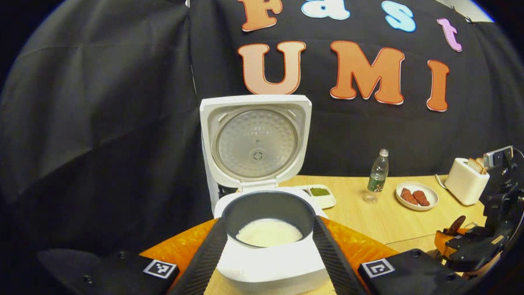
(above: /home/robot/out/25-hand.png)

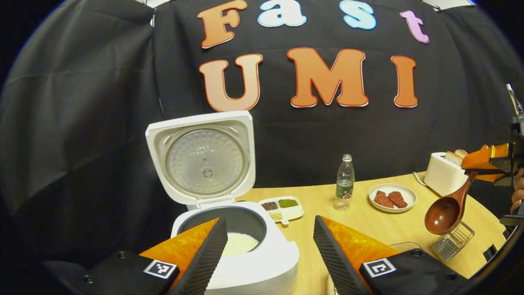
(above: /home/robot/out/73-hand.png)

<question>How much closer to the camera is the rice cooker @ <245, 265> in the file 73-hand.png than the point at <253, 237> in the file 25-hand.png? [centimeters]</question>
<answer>19.3 cm.</answer>
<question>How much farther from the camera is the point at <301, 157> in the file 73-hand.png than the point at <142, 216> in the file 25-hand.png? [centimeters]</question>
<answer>24.3 cm.</answer>
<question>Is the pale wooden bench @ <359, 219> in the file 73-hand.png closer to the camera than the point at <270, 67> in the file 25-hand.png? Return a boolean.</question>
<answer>True</answer>
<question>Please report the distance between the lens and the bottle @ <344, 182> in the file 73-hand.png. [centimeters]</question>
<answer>About 55.0 cm.</answer>
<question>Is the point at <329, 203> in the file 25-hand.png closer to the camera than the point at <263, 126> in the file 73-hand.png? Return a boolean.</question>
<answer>True</answer>
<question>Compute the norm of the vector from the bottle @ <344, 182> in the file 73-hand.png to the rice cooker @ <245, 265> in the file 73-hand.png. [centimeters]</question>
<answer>About 45.1 cm.</answer>
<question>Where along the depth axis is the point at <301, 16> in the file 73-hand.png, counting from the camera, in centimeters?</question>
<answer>About 62.9 cm.</answer>
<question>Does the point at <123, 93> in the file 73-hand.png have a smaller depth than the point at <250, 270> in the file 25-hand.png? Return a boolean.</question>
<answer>False</answer>
